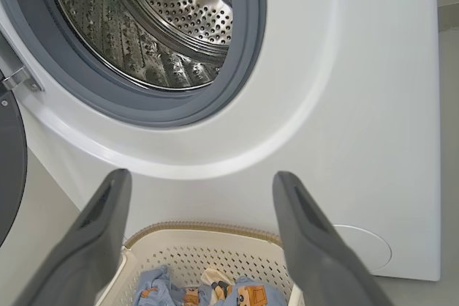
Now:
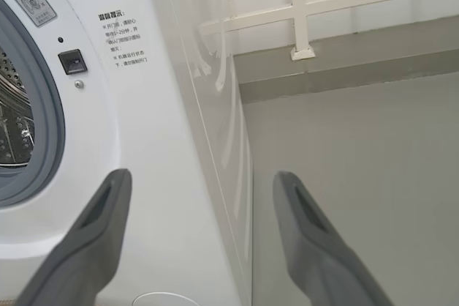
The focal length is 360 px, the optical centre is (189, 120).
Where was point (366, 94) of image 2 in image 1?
out of view
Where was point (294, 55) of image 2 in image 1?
out of view
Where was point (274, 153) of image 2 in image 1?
[449, 92]
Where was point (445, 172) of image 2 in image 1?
out of view
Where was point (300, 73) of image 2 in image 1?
out of view
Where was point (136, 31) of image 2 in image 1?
out of view
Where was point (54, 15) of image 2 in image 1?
out of view
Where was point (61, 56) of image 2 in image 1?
out of view
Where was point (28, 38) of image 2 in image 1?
out of view
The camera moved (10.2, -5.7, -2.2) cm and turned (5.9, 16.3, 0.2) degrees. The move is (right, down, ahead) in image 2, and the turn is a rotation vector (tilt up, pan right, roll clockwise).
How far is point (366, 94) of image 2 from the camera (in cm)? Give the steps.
In image 1: out of view, so can't triangulate
Estimated depth ≈ 99.5 cm
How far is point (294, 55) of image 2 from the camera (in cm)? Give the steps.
In image 1: out of view, so can't triangulate
Estimated depth ≈ 109.3 cm
